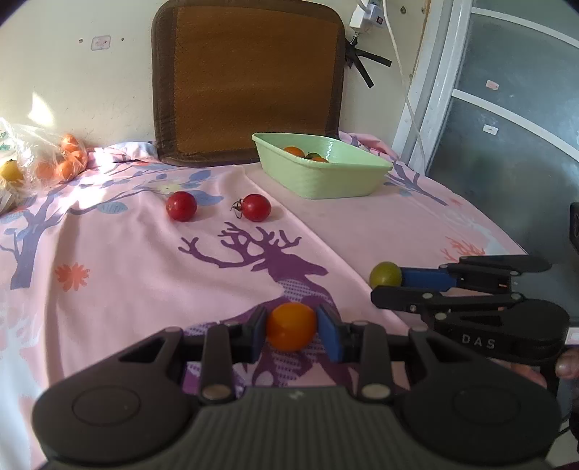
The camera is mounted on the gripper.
Answer this for the image: the white-framed door at 507,145 closer to the camera than the orange tomato at 290,325?
nope

Where along the depth axis is the brown woven cushion at 250,80, counting from the camera? Tell me briefly.
Maybe 40.7 cm.

From the camera, how far is the pink deer-print cloth at 109,271? Answer in a sentence.
It's roughly 16.7 cm from the lens.

Pick the nearer of the light green basket at 326,181 and the spot at 480,152. Answer in a sentence.
The closer one is the light green basket at 326,181.

Give me the range from the camera to the spot at 113,230. Answer in a sentence.
The depth is 20.5 cm.

Is it the case that the spot at 524,305 is closer to the camera than the spot at 283,92?
yep

